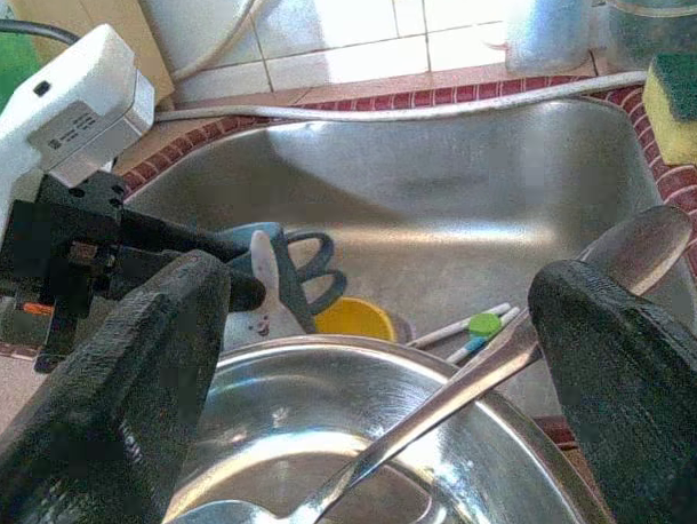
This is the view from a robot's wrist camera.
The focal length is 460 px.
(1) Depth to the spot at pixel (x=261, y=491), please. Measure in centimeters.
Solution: Maybe 14.3 centimeters.
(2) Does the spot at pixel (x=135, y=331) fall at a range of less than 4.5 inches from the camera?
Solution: Yes.
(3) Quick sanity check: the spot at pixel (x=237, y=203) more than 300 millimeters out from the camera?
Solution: Yes.
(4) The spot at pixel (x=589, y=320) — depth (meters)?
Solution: 0.079 meters or so.
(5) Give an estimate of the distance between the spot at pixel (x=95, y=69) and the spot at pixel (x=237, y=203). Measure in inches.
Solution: Somewhere around 14.5 inches.
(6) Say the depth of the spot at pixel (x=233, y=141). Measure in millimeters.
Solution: About 479 millimeters from the camera.
